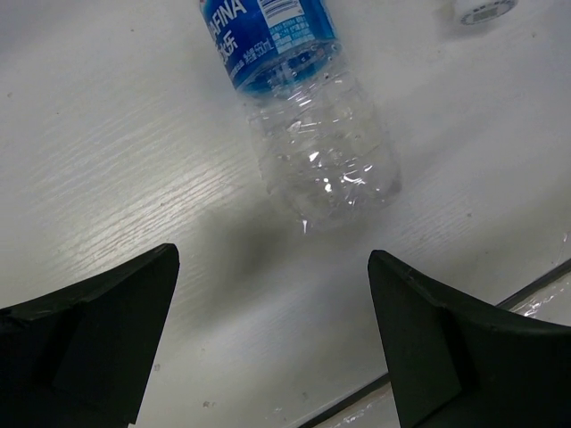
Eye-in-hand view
1. Can you tell if the point at x=16, y=85 is more than 90 mm away from the camera? Return a boolean.
True
2. which of the point at x=203, y=101 and the point at x=518, y=394 does the camera see from farther away
Answer in a sentence.
The point at x=203, y=101 sits farther back.
3. What's the z-distance of the point at x=404, y=283 from the camera? A rough figure will do. Answer in a sentence.
It's roughly 106 mm from the lens.
4. Depth to the point at x=191, y=61, please. A rough figure will do. Answer in a sentence.
That's 202 mm.
